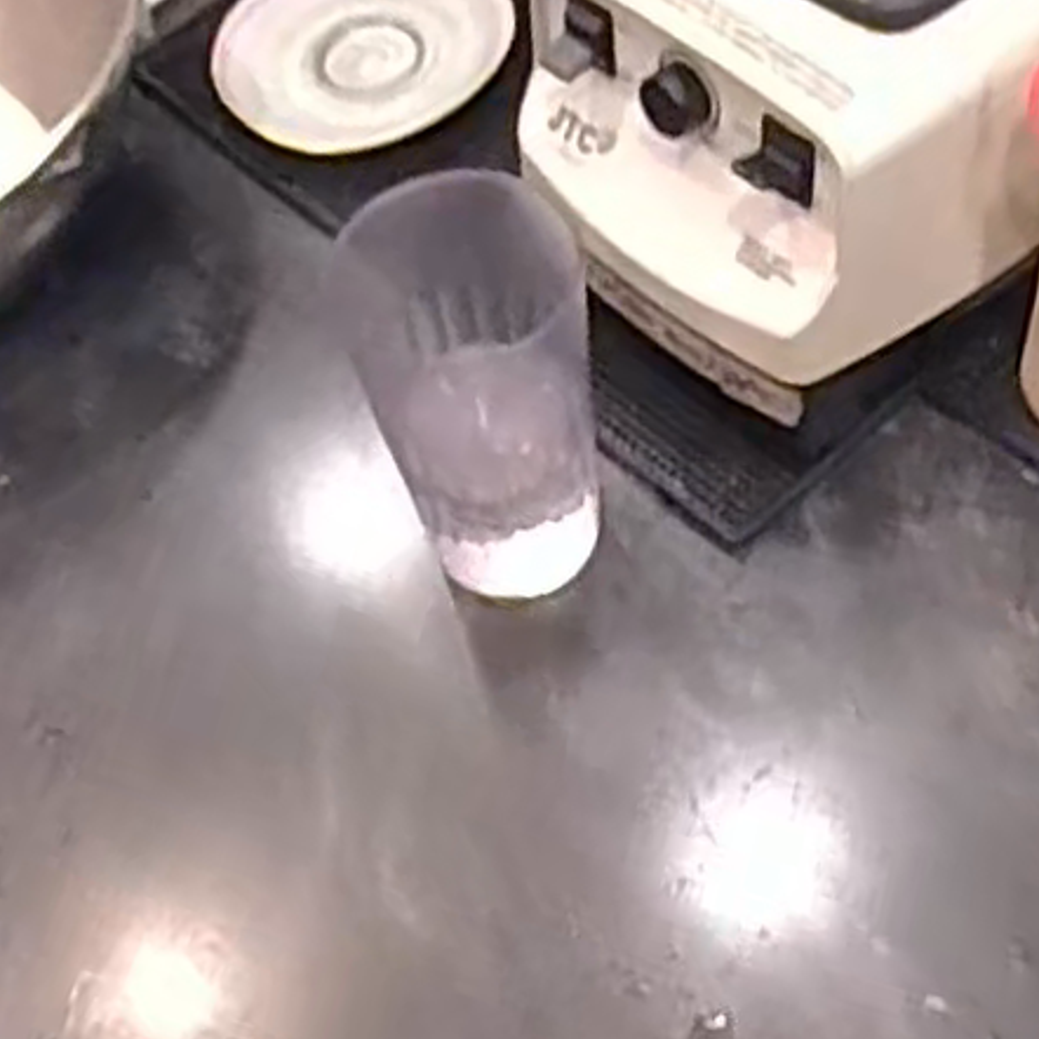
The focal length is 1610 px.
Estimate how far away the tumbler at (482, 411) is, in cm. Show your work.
Endpoints: (442, 170), (528, 604)
True size ≈ 17.2 cm
Apparent size = sqrt((528 - 442)^2 + (604 - 170)^2) = 442 px
Distance from the camera = focal length * true size / apparent size = 1610 * 17.2 / 442 = 62.7 cm
